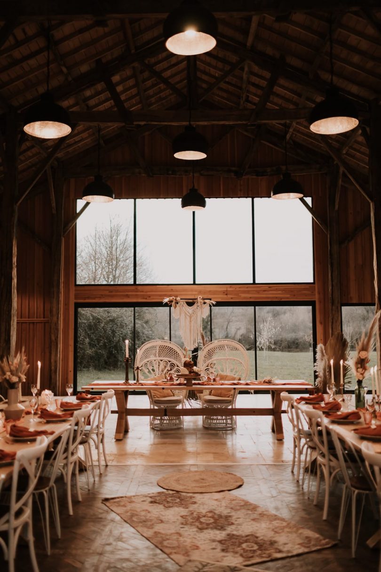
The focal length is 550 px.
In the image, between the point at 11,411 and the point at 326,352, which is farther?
the point at 326,352

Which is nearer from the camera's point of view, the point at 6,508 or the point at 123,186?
the point at 6,508

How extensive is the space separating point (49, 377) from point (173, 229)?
456 cm

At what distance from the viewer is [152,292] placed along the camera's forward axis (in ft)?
43.3

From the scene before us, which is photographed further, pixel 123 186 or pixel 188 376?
pixel 123 186

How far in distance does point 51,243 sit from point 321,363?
7261 millimetres

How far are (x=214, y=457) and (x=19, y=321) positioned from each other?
7704 millimetres

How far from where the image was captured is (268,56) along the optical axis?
1022cm

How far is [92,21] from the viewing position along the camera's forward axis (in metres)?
8.75

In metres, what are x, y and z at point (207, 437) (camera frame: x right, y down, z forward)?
(0.24, 2.18, 7.95)

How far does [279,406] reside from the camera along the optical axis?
781cm

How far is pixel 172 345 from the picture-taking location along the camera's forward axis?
10.6 meters

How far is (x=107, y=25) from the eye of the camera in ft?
21.3

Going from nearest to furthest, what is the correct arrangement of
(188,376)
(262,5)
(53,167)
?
1. (262,5)
2. (188,376)
3. (53,167)

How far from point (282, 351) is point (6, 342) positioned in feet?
22.3

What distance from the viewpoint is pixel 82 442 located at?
5527 mm

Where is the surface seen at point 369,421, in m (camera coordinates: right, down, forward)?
(1.41, 1.06, 4.32)

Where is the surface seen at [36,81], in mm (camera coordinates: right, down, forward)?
(-2595, -3457, 9281)

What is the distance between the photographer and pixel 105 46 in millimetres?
9633

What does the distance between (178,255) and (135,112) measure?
4.62m

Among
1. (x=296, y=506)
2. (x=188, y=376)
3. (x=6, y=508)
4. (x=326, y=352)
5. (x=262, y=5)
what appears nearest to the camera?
(x=6, y=508)

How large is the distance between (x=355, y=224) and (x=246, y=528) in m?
10.1

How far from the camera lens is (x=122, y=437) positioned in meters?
7.76
